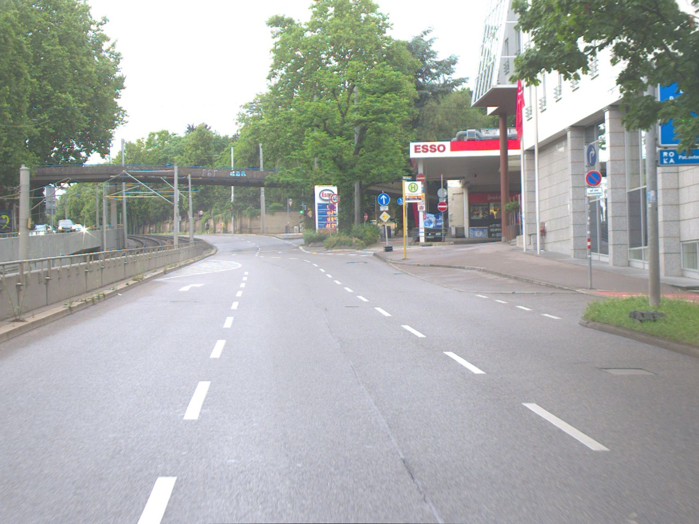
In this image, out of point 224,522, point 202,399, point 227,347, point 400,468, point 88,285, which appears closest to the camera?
point 224,522

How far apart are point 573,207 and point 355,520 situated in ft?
177

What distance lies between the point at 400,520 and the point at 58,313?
58.5 ft

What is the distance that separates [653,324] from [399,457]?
500 inches

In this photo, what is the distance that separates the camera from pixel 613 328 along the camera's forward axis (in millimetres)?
23507

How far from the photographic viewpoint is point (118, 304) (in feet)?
97.2

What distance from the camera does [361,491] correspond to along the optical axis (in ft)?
28.8

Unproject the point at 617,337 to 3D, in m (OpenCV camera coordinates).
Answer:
(3.80, 1.07, 21.35)

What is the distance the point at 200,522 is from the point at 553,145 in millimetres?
58913

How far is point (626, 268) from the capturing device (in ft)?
148

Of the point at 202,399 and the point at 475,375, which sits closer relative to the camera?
the point at 202,399

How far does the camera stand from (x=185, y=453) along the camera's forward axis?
10180mm

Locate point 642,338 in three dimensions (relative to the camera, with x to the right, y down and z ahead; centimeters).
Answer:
(410, 107, 2105)

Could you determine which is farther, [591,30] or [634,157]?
[634,157]

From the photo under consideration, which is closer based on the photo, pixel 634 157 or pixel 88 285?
pixel 88 285

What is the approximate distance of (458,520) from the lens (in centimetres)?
802

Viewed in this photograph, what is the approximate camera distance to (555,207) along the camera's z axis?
6533 centimetres

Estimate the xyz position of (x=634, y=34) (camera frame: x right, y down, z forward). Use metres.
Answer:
(4.59, -3.65, 24.17)

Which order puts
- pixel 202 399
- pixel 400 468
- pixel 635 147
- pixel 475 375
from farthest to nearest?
pixel 635 147, pixel 475 375, pixel 202 399, pixel 400 468

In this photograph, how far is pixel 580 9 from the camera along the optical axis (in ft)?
65.5

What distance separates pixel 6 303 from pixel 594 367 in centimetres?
1019

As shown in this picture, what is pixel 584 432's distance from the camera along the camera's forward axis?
1137cm

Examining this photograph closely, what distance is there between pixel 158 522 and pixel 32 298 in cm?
1831
